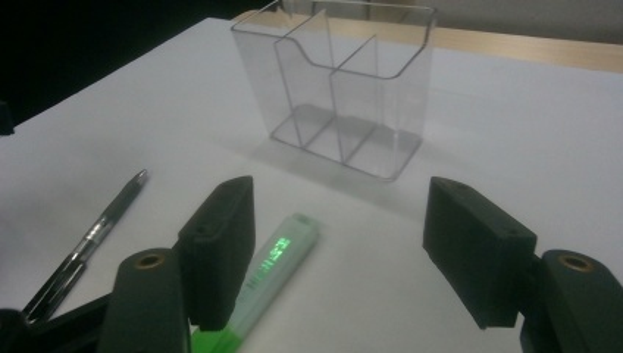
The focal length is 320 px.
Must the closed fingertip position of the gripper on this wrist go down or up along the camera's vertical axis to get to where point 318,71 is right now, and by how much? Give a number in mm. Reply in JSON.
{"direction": "up", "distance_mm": 73}

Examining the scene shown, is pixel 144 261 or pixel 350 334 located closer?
pixel 144 261

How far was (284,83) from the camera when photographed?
0.230m

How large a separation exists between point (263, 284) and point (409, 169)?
0.135 m

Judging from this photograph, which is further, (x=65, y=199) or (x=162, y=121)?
(x=162, y=121)

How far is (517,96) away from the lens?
281mm

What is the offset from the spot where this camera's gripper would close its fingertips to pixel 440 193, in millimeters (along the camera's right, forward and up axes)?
(28, -22, 2)

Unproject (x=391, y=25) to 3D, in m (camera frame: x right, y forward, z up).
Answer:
(0.054, 0.214, 0.101)

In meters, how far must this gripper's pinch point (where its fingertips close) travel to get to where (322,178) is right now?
0.138

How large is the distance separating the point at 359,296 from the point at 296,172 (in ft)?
0.370

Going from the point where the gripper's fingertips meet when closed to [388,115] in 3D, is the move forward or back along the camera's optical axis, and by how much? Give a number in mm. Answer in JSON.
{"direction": "forward", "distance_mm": 80}

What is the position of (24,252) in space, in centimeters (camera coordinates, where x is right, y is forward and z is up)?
(-22.4, 24.8, -5.9)

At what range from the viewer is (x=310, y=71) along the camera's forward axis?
20.7 centimetres

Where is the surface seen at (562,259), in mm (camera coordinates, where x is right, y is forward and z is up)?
(51, 64, -17)

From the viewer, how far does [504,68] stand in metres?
0.313

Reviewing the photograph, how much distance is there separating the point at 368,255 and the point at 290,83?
0.129 metres

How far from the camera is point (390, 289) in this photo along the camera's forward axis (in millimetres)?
183

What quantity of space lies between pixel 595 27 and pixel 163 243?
2.164 meters

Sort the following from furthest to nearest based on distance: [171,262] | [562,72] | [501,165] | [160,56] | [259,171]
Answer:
[160,56], [562,72], [259,171], [501,165], [171,262]

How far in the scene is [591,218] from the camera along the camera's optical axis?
0.192m

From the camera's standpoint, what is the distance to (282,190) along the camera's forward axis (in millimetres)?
249

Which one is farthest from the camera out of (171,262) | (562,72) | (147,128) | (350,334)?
(147,128)

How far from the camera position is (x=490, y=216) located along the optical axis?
0.074m

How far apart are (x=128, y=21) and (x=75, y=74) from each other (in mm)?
177

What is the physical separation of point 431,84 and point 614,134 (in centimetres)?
14.5

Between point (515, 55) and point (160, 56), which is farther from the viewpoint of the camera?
point (160, 56)

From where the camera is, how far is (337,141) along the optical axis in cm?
24.0
